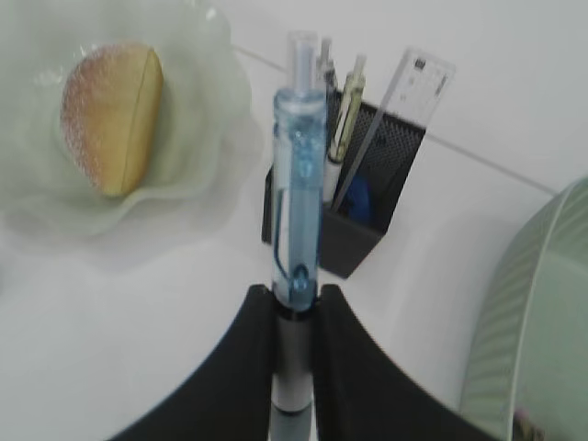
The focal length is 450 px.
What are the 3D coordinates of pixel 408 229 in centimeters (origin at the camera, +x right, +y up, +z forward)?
(8.9, -2.1, 35.7)

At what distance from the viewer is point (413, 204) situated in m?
0.365

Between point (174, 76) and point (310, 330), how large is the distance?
0.325 metres

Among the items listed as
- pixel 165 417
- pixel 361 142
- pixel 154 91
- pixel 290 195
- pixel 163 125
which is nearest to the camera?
pixel 165 417

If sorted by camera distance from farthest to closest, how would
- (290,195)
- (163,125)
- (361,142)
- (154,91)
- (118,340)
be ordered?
(163,125) > (154,91) > (118,340) > (361,142) > (290,195)

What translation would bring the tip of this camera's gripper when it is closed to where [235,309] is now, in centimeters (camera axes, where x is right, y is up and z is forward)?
(-4.2, -5.1, 20.3)

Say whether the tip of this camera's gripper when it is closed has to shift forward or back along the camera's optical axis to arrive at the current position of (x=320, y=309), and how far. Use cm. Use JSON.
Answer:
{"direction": "back", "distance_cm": 2.0}

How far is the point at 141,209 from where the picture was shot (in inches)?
13.61

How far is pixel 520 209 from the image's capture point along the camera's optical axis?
36.9 centimetres

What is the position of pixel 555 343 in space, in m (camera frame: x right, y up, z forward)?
(0.189, -0.102, 0.331)

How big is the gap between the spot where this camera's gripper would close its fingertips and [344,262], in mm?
188

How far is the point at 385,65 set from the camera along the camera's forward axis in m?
0.411

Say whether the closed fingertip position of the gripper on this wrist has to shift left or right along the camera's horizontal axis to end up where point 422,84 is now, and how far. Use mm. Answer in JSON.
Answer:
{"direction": "right", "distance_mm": 71}

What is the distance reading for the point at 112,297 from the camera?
0.320 meters

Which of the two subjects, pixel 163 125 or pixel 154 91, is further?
pixel 163 125

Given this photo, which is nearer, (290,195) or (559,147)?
(290,195)

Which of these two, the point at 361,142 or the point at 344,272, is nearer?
the point at 361,142

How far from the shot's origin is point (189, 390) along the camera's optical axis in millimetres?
73

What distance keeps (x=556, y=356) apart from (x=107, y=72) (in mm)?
375

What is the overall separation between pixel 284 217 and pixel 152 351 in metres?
0.249

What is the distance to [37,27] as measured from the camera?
0.359 m

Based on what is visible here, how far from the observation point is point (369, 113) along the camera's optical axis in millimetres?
270

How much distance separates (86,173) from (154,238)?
0.066 metres

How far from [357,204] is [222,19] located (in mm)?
179

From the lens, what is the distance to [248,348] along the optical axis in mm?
85

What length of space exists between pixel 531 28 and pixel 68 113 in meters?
0.415

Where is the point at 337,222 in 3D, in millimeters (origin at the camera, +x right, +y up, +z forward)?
(23, -11, 251)
